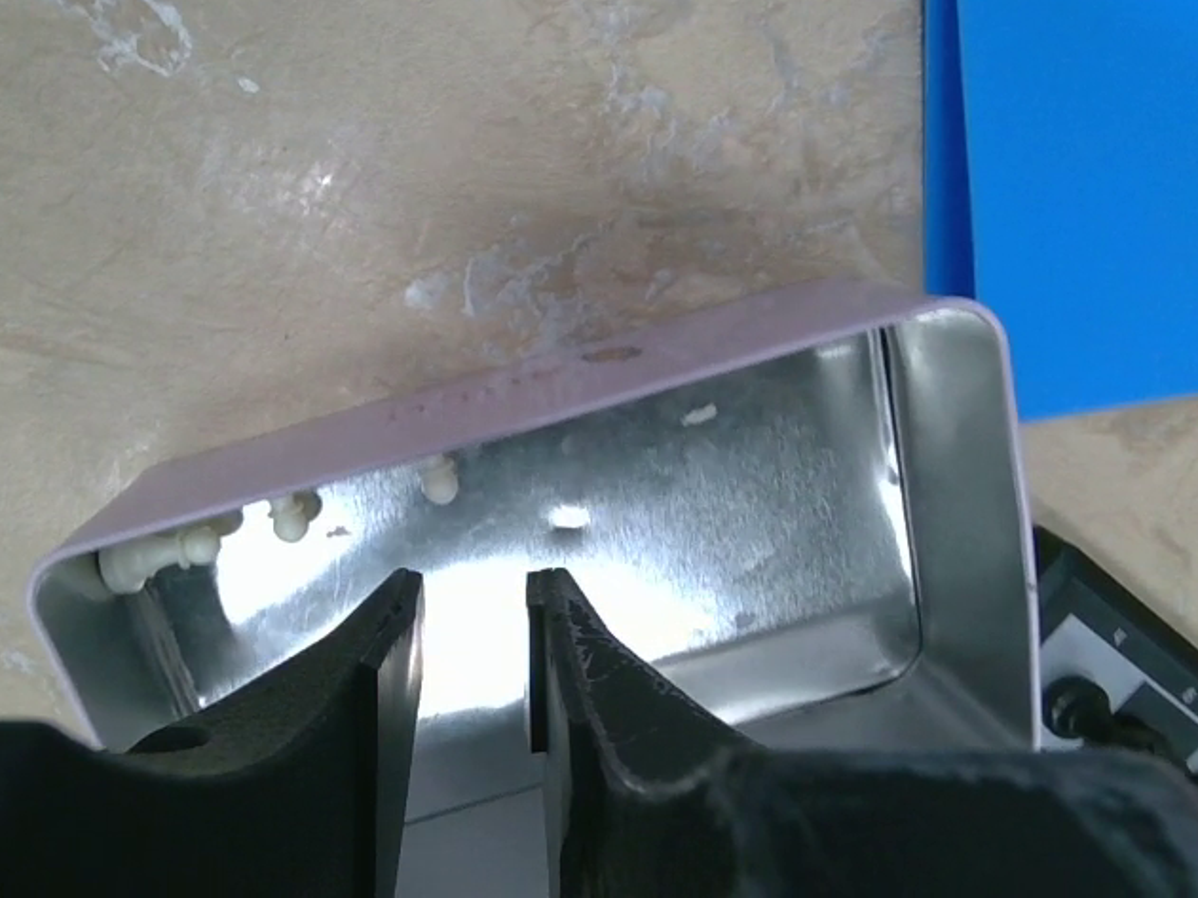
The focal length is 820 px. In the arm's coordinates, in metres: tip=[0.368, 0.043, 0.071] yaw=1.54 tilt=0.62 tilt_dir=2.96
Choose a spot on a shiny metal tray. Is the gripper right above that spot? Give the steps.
Shiny metal tray: pixel (754, 460)
Where the gripper would land: (471, 505)
Offset right in the picture ~ 0.071 m
Offset up in the picture ~ 0.010 m
Picture right, in the arm's axes = (cos(yaw), sin(yaw)) = (cos(1.54), sin(1.54)) = (0.031, 1.000)
Picture up, in the arm's axes = (-sin(yaw), cos(yaw)) = (-1.000, 0.031)
Move = offset right * picture right + offset up * picture up = 0.071 * (0.031, 1.000) + 0.010 * (-1.000, 0.031) = (-0.008, 0.071) m
Target = tip + move = (0.368, 0.043) + (-0.008, 0.071) = (0.360, 0.114) m
Distance to move = sqrt((-0.008)**2 + 0.071**2) = 0.071 m
Lined up (within 0.02 m)? 0.071 >= 0.02, so no
